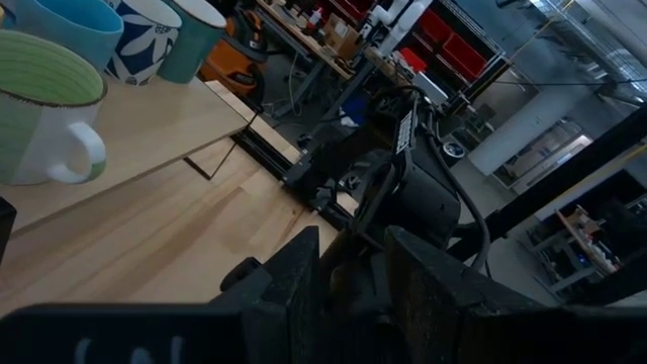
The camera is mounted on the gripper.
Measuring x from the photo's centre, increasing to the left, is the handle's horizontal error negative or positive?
positive
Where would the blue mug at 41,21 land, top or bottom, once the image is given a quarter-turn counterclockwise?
bottom
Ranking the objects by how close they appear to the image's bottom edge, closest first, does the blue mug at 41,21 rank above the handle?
no
